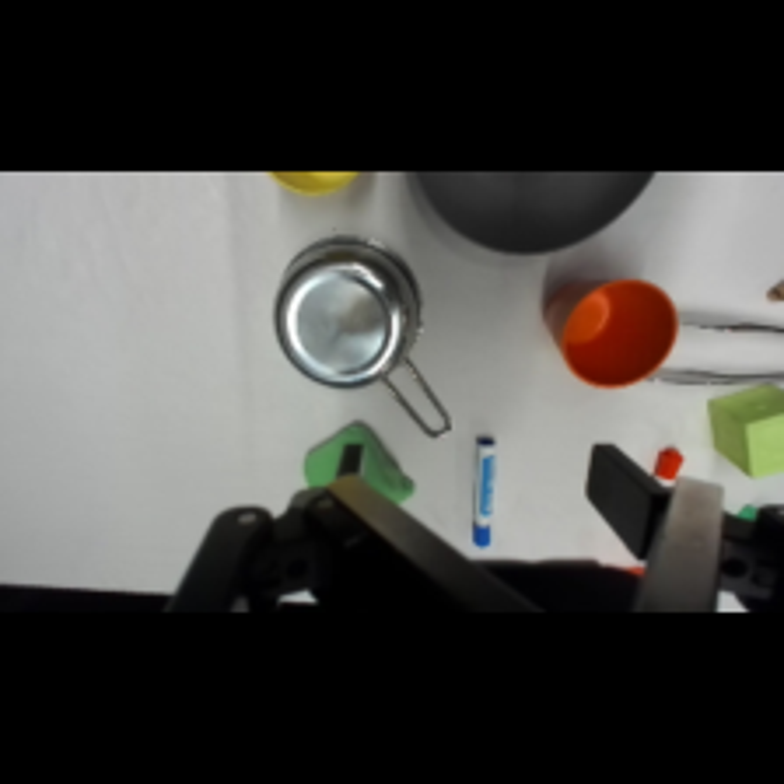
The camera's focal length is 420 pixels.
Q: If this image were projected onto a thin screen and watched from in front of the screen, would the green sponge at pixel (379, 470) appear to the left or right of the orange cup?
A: left
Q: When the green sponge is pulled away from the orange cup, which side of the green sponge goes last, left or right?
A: right
